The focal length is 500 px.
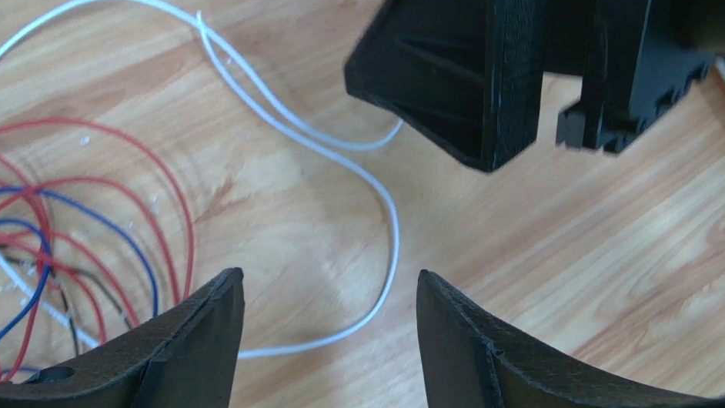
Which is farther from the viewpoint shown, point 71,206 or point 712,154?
point 712,154

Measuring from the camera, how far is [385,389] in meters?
0.21

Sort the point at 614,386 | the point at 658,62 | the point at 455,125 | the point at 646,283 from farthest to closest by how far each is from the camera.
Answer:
the point at 646,283 → the point at 455,125 → the point at 658,62 → the point at 614,386

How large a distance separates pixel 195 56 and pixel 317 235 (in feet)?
0.31

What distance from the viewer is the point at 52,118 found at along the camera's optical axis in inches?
7.77

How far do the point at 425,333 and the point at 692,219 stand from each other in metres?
0.20

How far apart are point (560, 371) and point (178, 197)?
0.17 m

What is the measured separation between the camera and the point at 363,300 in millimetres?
213

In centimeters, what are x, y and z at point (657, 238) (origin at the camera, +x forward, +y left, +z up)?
(25.2, -14.4, -1.7)

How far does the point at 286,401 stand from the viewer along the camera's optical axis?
19.7 centimetres

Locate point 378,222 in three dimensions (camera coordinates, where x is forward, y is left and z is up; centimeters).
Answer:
(22.1, -0.6, -0.8)

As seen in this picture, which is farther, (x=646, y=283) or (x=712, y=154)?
(x=712, y=154)

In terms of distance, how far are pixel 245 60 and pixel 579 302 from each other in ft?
0.62

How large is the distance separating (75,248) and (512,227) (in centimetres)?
18.9

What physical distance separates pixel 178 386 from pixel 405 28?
0.12 meters

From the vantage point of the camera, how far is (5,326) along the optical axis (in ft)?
0.59

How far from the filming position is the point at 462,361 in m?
0.10

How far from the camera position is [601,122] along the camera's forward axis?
11.7 centimetres

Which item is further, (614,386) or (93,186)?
(93,186)

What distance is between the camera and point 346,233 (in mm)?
217

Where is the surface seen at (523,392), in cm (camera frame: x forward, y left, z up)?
(6.8, -2.2, -2.6)

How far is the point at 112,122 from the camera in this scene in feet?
0.67

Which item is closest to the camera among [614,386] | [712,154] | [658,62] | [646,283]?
[614,386]
